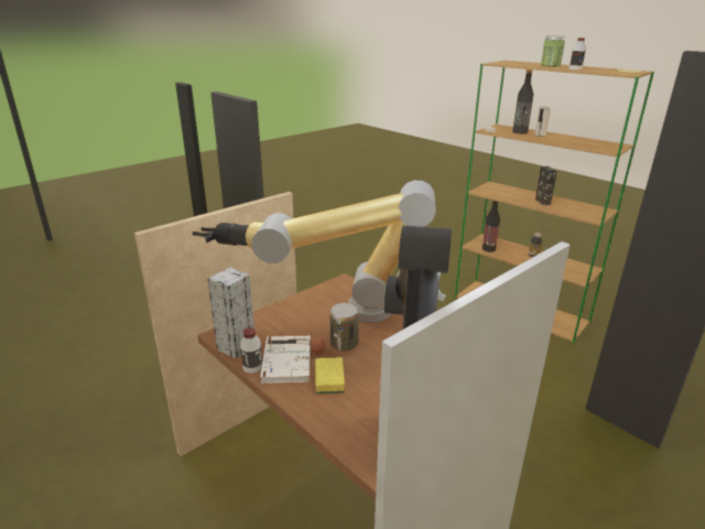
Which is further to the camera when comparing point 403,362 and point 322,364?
point 322,364

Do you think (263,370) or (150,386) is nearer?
(263,370)

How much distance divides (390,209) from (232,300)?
0.463 m

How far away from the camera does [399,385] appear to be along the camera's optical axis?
2.828 feet

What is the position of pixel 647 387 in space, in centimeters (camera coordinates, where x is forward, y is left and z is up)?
(197.7, -112.0, -46.7)

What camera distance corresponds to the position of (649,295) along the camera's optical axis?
186.8 centimetres

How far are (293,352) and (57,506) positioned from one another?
3.661 ft

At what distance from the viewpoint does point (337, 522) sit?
1723 mm

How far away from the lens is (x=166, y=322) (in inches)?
68.06

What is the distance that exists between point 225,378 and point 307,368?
2.648 feet

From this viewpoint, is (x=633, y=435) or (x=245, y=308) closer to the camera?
(x=245, y=308)

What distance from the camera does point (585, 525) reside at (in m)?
1.723

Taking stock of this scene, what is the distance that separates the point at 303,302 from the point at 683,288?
1292mm

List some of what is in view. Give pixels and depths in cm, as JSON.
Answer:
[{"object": "book", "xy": [285, 359], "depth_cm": 132.8}, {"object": "bottle", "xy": [251, 352], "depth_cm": 128.2}, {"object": "sponge", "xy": [329, 376], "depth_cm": 125.7}, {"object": "jar", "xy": [344, 326], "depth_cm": 135.4}]

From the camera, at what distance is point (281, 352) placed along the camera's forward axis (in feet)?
4.452

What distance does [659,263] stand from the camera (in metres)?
1.809

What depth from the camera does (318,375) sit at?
4.136ft

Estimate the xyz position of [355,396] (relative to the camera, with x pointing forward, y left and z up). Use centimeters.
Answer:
(123.6, -0.7, -31.3)
